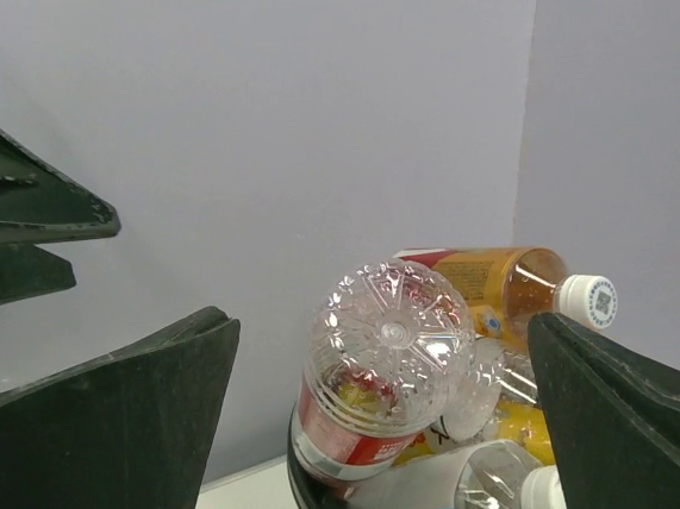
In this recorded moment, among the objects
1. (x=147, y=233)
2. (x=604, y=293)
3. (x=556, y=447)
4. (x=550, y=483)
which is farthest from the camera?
(x=147, y=233)

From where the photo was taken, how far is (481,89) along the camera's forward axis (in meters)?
0.619

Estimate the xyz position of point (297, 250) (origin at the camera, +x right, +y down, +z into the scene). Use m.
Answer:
(-0.048, -0.005, 0.601)

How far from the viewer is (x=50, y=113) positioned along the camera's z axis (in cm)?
45.9

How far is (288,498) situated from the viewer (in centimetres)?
60.0

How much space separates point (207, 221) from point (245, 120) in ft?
0.363

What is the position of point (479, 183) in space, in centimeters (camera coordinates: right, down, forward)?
(18.7, -9.5, 67.4)

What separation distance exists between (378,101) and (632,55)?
0.894 feet

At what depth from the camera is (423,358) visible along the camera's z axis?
0.604 feet

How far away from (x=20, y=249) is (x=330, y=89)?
0.349 m

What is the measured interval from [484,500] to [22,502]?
19.8 centimetres

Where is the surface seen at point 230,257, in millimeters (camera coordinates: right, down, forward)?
(-117, 3, 570)

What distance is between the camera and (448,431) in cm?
26.1

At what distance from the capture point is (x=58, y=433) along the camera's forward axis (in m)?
0.075

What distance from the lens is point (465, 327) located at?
192mm

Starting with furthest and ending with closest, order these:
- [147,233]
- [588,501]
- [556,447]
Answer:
1. [147,233]
2. [556,447]
3. [588,501]

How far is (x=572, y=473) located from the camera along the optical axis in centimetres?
11.2

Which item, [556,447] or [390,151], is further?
[390,151]

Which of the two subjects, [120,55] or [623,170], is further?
[623,170]

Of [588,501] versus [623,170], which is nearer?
[588,501]

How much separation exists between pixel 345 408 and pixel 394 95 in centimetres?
45.8

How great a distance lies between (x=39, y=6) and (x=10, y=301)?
0.289 meters

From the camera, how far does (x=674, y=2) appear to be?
461 mm
